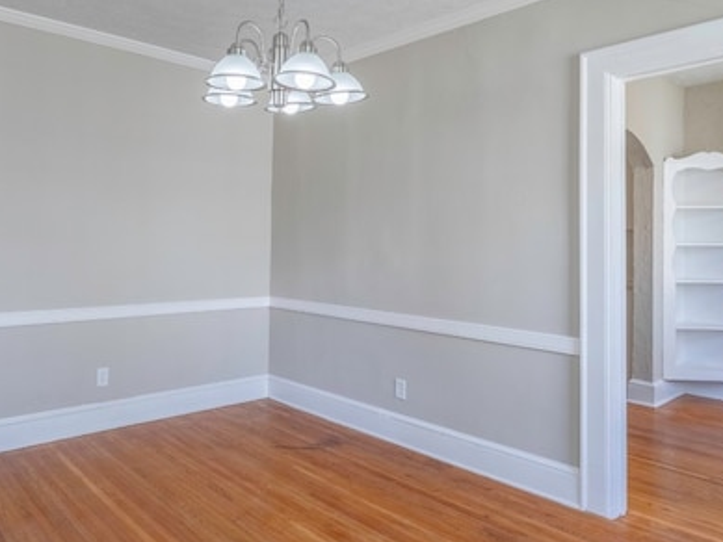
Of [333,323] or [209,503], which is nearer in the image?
[209,503]

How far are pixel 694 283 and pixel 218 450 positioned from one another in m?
4.19

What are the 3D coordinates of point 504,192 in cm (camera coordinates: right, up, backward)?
(78, 45, -332)

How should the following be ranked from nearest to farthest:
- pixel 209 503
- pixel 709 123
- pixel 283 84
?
pixel 283 84, pixel 209 503, pixel 709 123

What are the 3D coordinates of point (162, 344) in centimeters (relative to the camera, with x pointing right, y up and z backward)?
(-147, -54, -403)

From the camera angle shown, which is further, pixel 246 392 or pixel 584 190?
pixel 246 392

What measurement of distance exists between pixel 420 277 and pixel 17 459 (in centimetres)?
269

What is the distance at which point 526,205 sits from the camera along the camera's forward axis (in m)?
3.24

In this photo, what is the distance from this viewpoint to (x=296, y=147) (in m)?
4.46

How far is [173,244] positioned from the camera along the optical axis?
4.06 m

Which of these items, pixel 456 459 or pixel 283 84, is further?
pixel 456 459

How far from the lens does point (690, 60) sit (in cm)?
270

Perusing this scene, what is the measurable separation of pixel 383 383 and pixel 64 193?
2.47m

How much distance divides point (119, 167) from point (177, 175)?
46 cm

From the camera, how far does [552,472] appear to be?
320 centimetres

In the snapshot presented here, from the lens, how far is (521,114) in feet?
10.6

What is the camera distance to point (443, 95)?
3548mm

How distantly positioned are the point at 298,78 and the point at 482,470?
2543 millimetres

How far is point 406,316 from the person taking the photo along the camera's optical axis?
379 cm

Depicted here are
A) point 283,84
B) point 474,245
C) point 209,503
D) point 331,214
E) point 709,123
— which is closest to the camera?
point 283,84

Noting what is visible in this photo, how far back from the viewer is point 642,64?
2825mm

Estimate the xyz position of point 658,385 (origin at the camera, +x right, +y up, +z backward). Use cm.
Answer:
(238, -91, -513)

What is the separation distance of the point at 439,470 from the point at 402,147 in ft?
6.57
